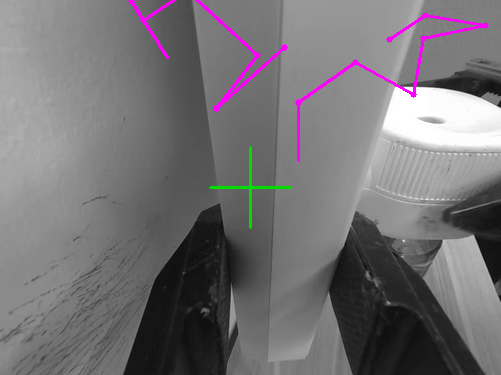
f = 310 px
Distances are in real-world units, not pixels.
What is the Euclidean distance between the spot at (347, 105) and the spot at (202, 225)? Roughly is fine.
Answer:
4 cm
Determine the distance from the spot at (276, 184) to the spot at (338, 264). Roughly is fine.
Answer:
3 cm
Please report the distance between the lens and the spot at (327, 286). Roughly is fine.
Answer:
8 cm
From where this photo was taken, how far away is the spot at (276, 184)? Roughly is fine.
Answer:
6 cm
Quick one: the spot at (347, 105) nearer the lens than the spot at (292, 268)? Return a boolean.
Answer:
true
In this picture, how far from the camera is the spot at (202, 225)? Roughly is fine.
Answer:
7 cm
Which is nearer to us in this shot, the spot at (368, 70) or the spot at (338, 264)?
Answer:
the spot at (368, 70)
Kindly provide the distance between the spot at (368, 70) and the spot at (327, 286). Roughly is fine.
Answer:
5 cm
